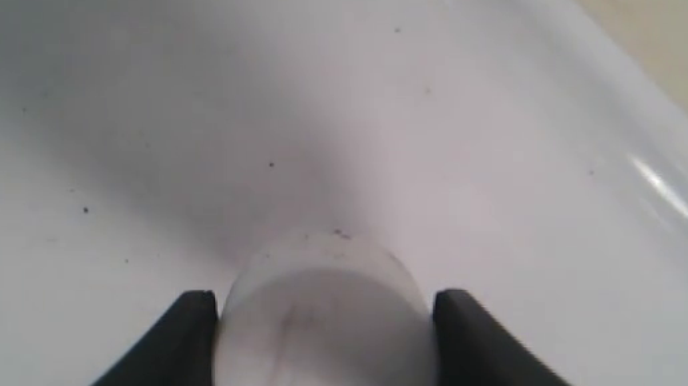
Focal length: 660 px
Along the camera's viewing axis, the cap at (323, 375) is 9.6 centimeters out.
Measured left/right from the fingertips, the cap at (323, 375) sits 0.1 centimeters to the left.
